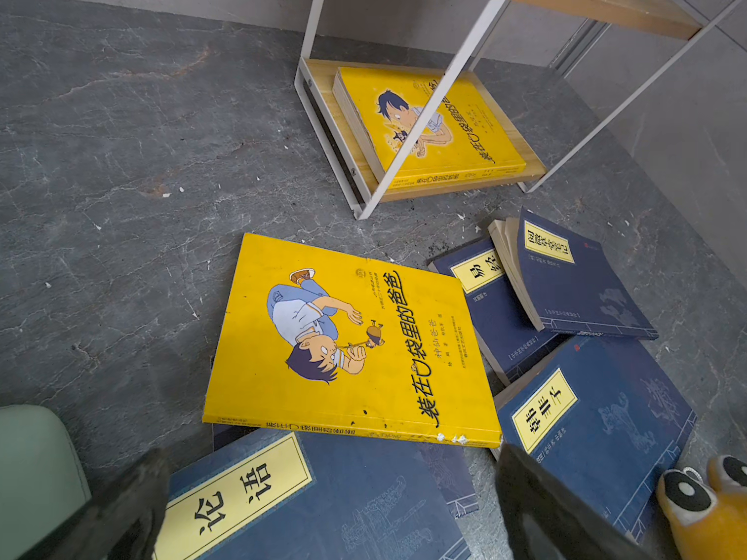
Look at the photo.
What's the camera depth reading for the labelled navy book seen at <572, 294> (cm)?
36.3
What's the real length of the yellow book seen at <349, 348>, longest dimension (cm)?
20.9
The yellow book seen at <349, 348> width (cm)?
14.6
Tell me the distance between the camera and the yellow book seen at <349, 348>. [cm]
25.2
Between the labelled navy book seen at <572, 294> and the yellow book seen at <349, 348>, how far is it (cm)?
27.5
